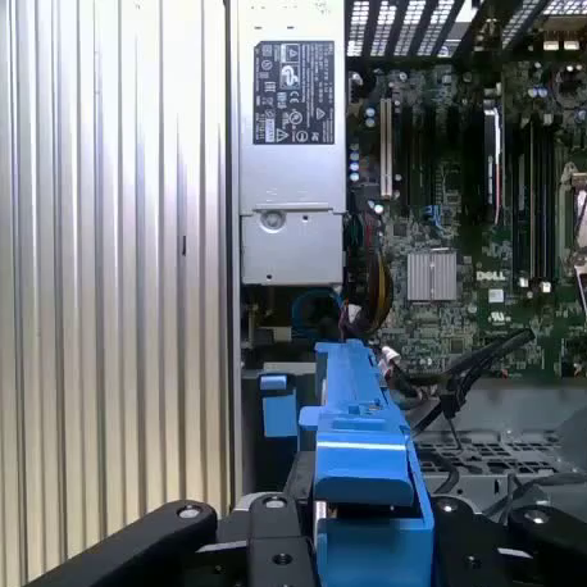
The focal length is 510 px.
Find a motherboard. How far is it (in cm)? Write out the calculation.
Position in the image: (522, 242)
Edges: (520, 62), (526, 375)
Span in the image = √((526 - 520)² + (375 - 62)²) = 313 px
True span ≈ 27.9 cm
Distance from the camera = focal length · true span / span in the image = 510 · 27.9 / 313 = 45.5 cm
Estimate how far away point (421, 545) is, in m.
0.099
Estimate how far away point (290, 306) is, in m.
0.396
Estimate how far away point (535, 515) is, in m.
0.104
